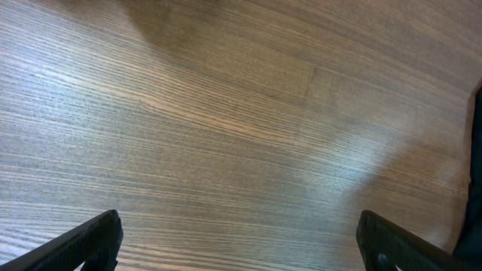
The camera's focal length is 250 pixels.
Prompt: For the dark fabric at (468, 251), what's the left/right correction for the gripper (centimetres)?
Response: From here, 32.4 cm right.

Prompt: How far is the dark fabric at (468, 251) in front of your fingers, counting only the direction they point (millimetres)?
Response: 168 mm.

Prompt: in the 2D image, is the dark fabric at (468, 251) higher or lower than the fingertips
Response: In the 2D image, the dark fabric at (468, 251) appears lower than the fingertips.

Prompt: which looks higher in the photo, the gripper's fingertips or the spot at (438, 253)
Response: In the photo, the gripper's fingertips appear higher than the spot at (438, 253).

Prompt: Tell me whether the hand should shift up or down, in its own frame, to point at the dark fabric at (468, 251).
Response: It's down.

